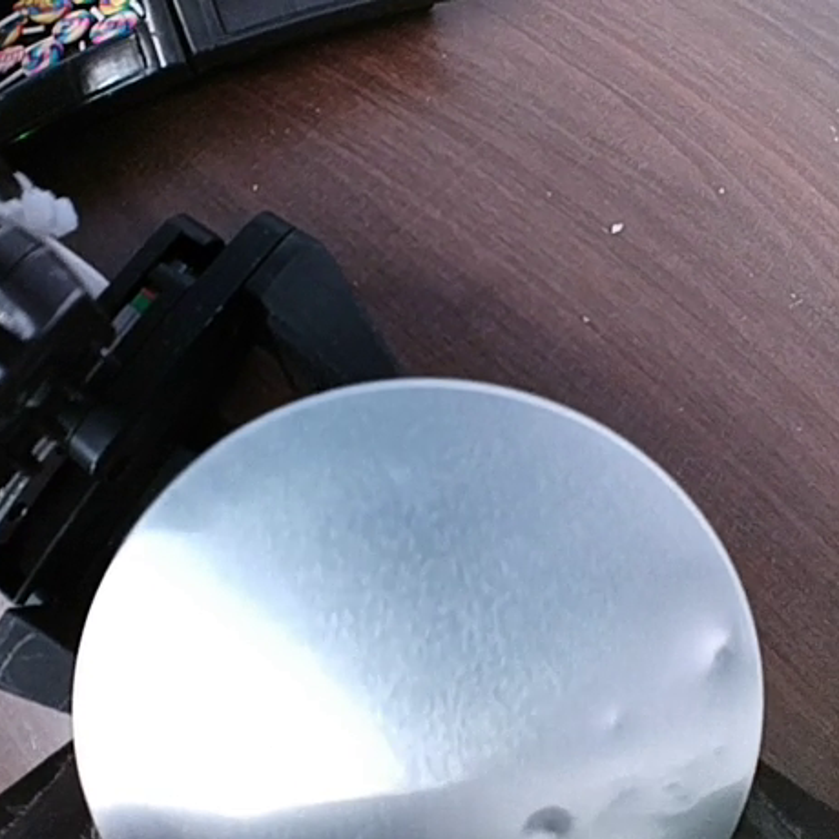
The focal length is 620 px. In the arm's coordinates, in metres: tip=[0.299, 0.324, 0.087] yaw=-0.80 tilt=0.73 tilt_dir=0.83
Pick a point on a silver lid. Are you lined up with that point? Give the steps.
Silver lid: at (424, 630)
Spot straight below the gripper: (396, 765)
Error right in the image ≈ 0.006 m
Error up in the image ≈ 0.023 m
Image right, in the arm's axes = (cos(yaw), sin(yaw)) = (cos(-0.80), sin(-0.80)) = (0.697, -0.717)
Image up, in the arm's axes = (-sin(yaw), cos(yaw)) = (0.717, 0.697)
Move = error right * image right + error up * image up = 0.006 * (0.697, -0.717) + 0.023 * (0.717, 0.697) = (0.021, 0.012) m
Goal = tip + move = (0.299, 0.324) + (0.021, 0.012) = (0.320, 0.336) m
Distance to move = sqrt(0.021^2 + 0.012^2) = 0.024 m
Lined up (within 0.02 m)? 0.024 >= 0.02, so no
